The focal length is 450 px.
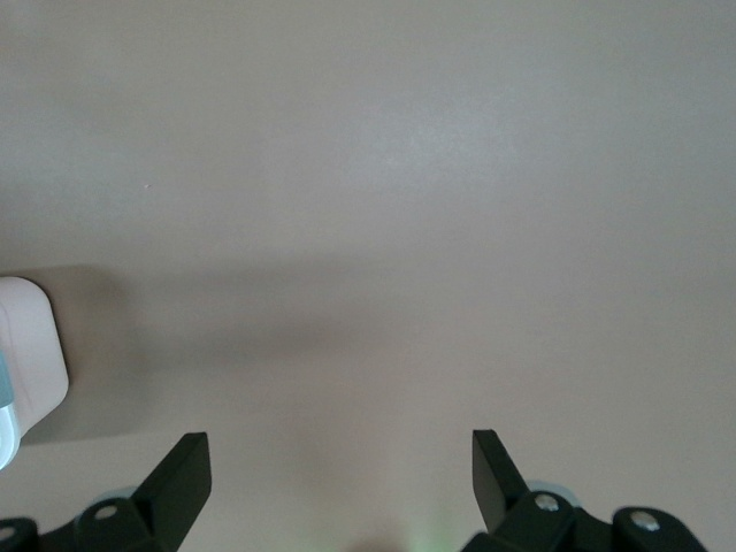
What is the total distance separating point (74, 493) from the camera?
674mm

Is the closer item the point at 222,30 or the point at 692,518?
the point at 222,30

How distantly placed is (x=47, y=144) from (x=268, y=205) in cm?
29.8

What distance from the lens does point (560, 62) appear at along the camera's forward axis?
1.829 ft

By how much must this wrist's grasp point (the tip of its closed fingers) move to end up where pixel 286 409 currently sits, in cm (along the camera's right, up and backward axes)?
(-11.1, -13.3, -48.3)

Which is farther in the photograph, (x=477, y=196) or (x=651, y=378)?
(x=651, y=378)

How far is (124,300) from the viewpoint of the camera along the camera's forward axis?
616 mm

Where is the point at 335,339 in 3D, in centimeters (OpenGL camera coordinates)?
(-5.0, -8.7, -62.7)

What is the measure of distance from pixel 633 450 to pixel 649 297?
0.235 m

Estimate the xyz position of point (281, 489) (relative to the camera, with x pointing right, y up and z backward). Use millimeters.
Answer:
(-136, -321, -672)

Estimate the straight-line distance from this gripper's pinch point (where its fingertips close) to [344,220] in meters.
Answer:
0.453

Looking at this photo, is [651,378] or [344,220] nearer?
[344,220]

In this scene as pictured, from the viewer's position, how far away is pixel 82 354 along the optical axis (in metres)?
0.632

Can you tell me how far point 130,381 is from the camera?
0.639 meters

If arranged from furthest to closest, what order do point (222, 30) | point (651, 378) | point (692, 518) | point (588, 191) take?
point (692, 518) > point (651, 378) > point (588, 191) > point (222, 30)

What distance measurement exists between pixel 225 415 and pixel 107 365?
7.23 inches

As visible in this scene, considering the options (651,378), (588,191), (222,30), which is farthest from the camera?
(651,378)

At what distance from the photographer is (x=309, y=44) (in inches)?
21.80

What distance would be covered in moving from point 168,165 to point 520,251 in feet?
1.583

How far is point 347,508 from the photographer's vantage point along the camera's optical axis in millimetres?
678

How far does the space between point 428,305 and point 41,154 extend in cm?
55.1

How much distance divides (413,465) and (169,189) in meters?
0.523

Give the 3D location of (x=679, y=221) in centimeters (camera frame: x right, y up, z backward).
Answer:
(41.6, 7.6, -59.5)

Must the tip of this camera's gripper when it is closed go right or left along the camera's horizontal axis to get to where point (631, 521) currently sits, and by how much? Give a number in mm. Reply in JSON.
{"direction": "right", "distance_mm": 68}

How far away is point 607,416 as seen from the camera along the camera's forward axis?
64.9 centimetres

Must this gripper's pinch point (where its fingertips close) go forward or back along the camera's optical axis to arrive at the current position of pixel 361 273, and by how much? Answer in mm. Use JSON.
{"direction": "forward", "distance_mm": 445}

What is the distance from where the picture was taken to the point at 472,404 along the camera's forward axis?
0.645m
